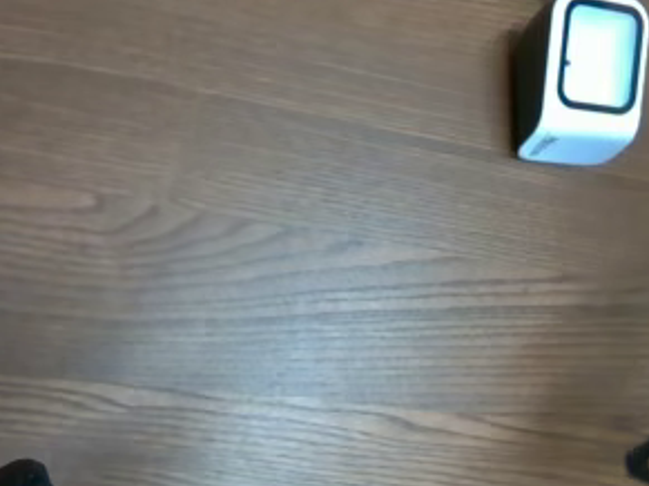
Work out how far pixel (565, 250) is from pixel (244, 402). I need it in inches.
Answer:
That's roughly 11.2 inches.
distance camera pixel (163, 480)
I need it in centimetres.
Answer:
Estimated at 47.8 centimetres.
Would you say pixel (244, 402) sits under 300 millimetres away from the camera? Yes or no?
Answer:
no
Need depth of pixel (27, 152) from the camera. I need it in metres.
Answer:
Around 0.500 metres.
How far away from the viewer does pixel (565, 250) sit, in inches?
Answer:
Around 23.0 inches.
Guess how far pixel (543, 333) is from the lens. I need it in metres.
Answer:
0.564 metres or so.
